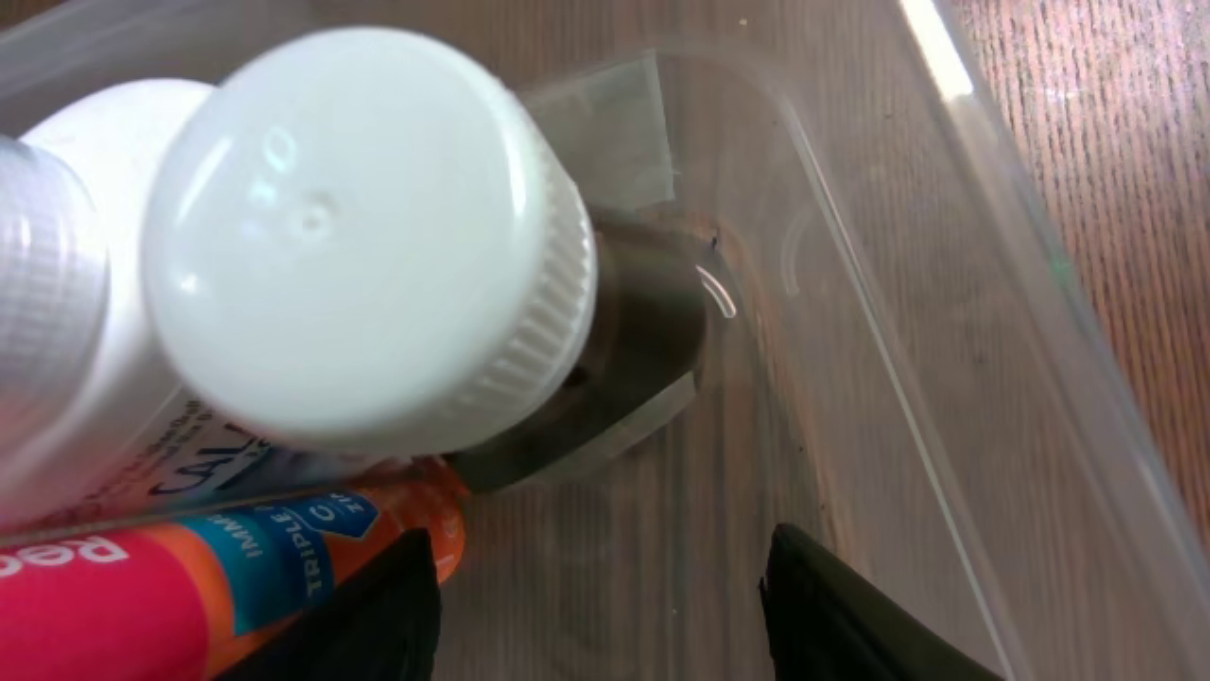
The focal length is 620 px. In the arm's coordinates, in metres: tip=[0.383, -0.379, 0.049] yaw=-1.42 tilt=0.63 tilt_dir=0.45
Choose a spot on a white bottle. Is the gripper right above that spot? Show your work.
White bottle: pixel (120, 447)
Spot straight below the gripper: (649, 512)
Offset right in the image ≈ -0.051 m
Offset up in the image ≈ 0.017 m
Image right, in the arm's axes = (cos(yaw), sin(yaw)) = (cos(-1.42), sin(-1.42)) = (0.150, -0.989)
Image up, in the arm's axes = (-sin(yaw), cos(yaw)) = (0.989, 0.150)
Move = offset right * image right + offset up * image up = -0.051 * (0.150, -0.989) + 0.017 * (0.989, 0.150) = (0.009, 0.053) m
New position = tip + move = (0.383, -0.379) + (0.009, 0.053) = (0.392, -0.326) m
Length of the move = sqrt(0.009^2 + 0.053^2) = 0.054 m
Lined up (within 0.02 m)? 0.054 >= 0.02, so no
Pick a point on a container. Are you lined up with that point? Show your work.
Container: pixel (910, 422)
Spot straight below the gripper: (649, 512)
Offset right in the image ≈ 0.060 m
Offset up in the image ≈ 0.022 m
Image right, in the arm's axes = (cos(yaw), sin(yaw)) = (cos(-1.42), sin(-1.42)) = (0.150, -0.989)
Image up, in the arm's axes = (-sin(yaw), cos(yaw)) = (0.989, 0.150)
Move = offset right * image right + offset up * image up = 0.060 * (0.150, -0.989) + 0.022 * (0.989, 0.150) = (0.031, -0.056) m
New position = tip + move = (0.383, -0.379) + (0.031, -0.056) = (0.414, -0.435) m
Length of the move = sqrt(0.031^2 + (-0.056)^2) = 0.064 m
Lined up (within 0.02 m)? 0.064 >= 0.02, so no
